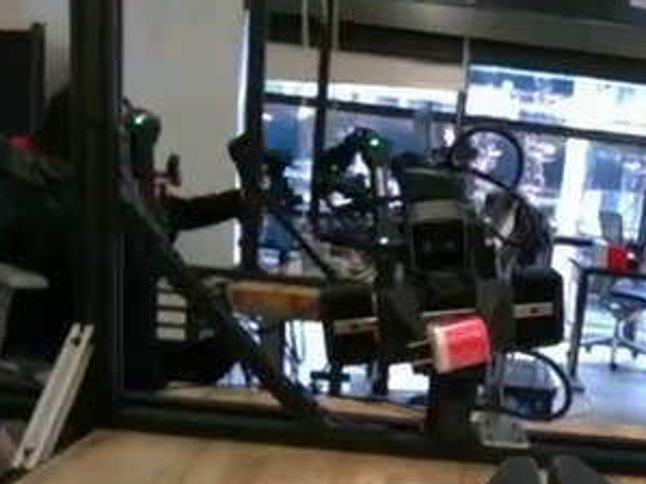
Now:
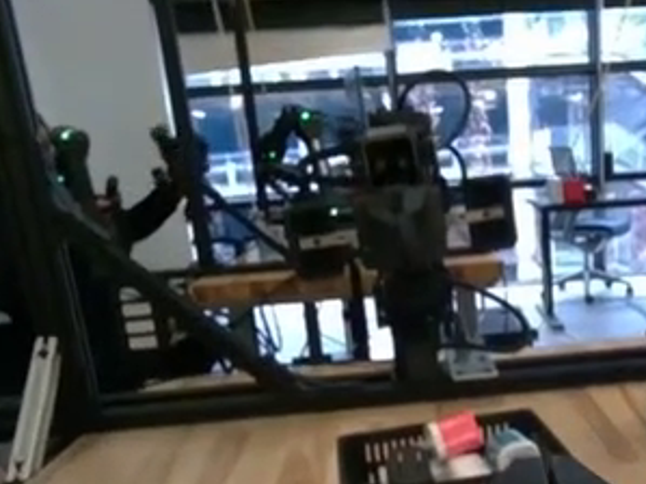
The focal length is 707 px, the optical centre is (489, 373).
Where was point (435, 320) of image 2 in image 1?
[475, 383]
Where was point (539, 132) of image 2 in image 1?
[590, 193]
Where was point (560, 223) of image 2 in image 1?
[598, 287]
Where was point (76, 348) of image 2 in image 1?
[110, 342]
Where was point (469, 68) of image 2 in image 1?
[534, 120]
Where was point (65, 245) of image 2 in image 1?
[122, 237]
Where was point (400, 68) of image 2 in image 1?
[469, 109]
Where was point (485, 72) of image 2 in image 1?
[548, 127]
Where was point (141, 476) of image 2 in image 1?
out of view
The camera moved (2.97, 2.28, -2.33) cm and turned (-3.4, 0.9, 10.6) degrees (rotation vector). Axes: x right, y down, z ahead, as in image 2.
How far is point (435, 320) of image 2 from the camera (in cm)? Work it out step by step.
In image 1: (475, 383)
Lens distortion: small
Without the rotation = (475, 383) rotated by (3.4, -0.9, -10.6) degrees = (462, 345)
Shift in x = 462 - 435 = 27 px
Pixels from centre = 462 - 489 = -27 px
Depth = (focal length * move right - pixels from centre * move ahead) / shift = (707 * 2.97 - (-27) * (-2.33)) / 27 = (2099.79 - 62.91) / 27 = 2036.88 / 27 = 75.4 cm
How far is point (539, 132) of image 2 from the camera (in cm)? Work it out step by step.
In image 1: (590, 193)
Lens distortion: small
Without the rotation = (590, 193) rotated by (3.4, -0.9, -10.6) degrees = (541, 133)
Shift in x = 541 - 539 = 2 px, too small to triangulate
Depth by eye ≈ 416.2 cm
